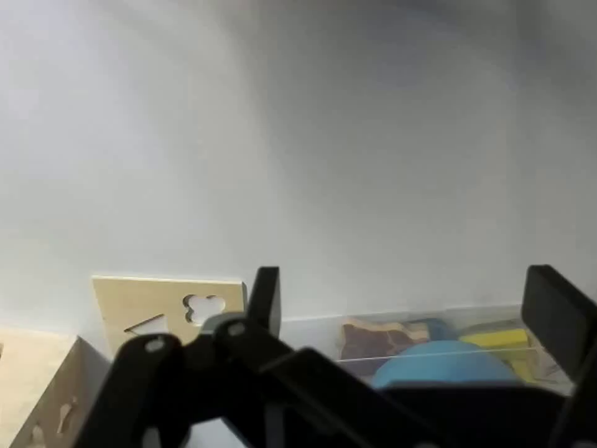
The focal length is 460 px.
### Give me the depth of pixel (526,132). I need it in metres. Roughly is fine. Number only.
0.32

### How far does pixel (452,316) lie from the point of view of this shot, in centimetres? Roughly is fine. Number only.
41

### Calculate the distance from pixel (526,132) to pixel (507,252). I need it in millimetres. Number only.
106

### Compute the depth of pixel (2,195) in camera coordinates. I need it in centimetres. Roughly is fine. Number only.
37

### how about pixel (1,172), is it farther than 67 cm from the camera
no

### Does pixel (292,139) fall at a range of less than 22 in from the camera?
yes

